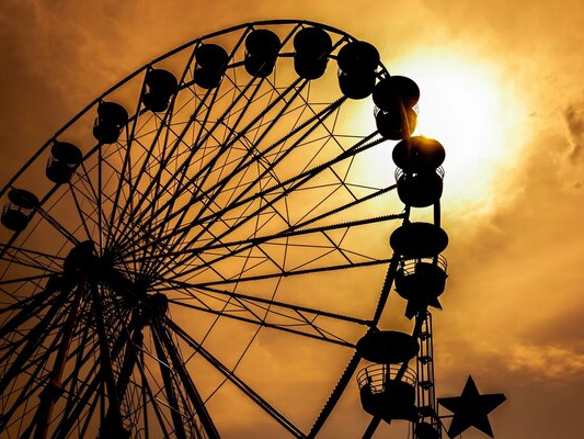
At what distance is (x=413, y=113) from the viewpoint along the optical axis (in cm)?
1381

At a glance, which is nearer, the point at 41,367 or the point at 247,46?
the point at 41,367

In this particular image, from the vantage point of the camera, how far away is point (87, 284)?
1310cm

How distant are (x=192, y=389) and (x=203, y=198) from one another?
487 centimetres

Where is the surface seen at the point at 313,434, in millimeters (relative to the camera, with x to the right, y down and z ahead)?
(481, 4710, 12293)

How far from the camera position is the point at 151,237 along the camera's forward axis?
14.5 m

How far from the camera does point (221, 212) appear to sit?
540 inches

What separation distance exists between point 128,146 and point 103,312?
14.7 feet

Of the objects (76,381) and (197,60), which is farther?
(197,60)

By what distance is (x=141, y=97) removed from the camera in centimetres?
1600

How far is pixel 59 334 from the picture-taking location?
13.5 meters

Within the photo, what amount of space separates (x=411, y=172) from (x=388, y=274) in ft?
8.22

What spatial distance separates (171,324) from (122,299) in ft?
4.63

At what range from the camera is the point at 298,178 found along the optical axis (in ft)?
44.2

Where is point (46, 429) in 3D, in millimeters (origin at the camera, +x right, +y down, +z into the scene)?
(-4048, 3460, 9137)

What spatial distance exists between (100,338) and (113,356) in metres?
2.08

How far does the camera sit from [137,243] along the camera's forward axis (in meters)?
14.2

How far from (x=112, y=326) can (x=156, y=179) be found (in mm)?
3981

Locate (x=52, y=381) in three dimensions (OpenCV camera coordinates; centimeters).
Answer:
(-424, 285, 979)

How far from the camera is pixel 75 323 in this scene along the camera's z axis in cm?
1115
